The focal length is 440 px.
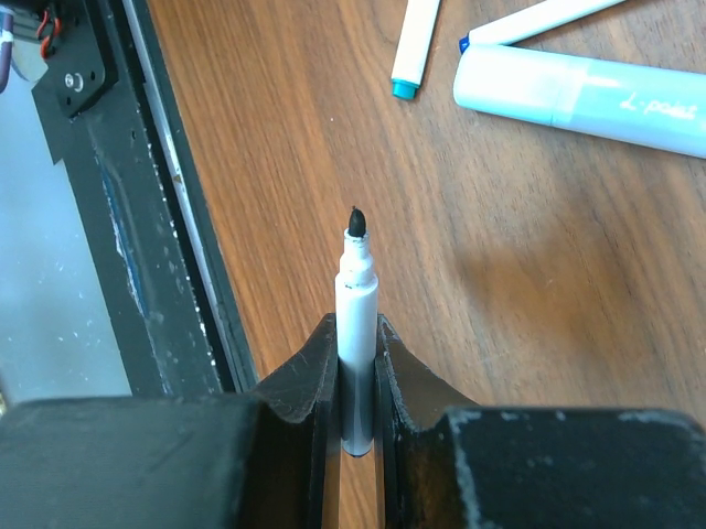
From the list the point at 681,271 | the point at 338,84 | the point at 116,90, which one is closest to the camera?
the point at 681,271

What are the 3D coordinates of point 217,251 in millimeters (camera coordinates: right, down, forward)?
(-94, -13, 284)

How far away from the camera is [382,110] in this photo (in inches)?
8.02

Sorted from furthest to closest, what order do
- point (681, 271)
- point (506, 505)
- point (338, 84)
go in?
point (338, 84) > point (681, 271) > point (506, 505)

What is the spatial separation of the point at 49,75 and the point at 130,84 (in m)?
0.104

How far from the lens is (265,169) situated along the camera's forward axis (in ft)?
0.815

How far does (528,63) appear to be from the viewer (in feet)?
0.500

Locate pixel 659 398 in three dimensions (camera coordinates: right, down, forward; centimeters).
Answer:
(11.2, 4.8, 16.2)

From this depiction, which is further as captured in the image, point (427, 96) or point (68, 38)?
point (68, 38)

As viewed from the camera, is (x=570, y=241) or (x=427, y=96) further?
(x=427, y=96)

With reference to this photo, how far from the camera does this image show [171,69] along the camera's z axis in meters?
0.279

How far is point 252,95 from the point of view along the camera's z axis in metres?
0.245

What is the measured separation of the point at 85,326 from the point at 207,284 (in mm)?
167

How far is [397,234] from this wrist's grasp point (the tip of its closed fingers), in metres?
0.073

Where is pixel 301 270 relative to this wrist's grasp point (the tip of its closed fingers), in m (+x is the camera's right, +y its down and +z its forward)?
(-0.033, -0.018, 0.097)

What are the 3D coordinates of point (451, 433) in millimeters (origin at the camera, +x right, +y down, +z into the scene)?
(8, 15, 39)

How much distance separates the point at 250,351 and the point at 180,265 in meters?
0.081

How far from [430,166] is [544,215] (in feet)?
0.176

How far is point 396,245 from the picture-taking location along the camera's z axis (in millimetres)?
211

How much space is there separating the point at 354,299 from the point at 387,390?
0.021 m

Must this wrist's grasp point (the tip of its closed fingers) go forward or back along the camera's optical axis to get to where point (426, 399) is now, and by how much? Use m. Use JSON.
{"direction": "back", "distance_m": 0.072}

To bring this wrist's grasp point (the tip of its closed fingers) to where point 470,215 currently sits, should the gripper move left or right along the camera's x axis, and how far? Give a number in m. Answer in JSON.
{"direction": "right", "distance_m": 0.049}

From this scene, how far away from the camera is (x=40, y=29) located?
1.086ft

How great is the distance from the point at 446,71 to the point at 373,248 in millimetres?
87

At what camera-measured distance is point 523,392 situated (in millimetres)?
189

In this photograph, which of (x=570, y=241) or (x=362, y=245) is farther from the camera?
(x=570, y=241)

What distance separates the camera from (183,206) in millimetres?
296
